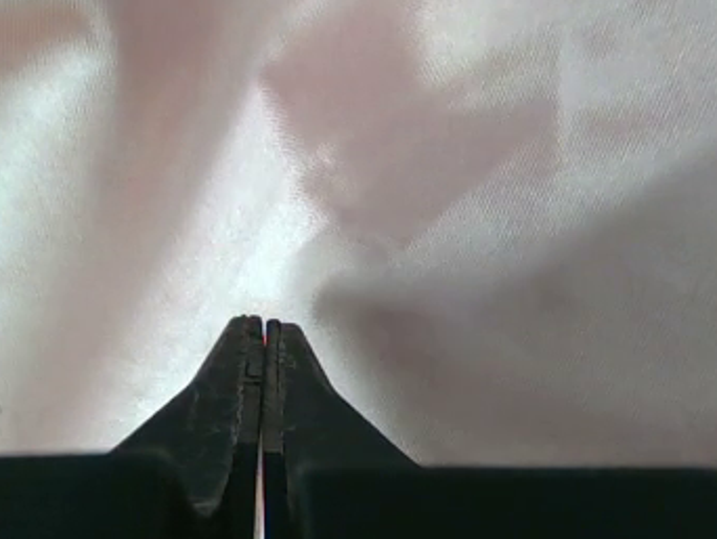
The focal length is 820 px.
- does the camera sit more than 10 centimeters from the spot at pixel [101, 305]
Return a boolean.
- true
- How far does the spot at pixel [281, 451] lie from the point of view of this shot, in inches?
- 3.4 inches
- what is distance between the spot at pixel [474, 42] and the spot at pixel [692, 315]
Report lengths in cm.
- 6.1 centimeters
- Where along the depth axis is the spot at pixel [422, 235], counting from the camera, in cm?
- 16.3 centimeters
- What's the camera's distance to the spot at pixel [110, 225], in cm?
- 21.0 centimeters
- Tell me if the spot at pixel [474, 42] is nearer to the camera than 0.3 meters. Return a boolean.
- true
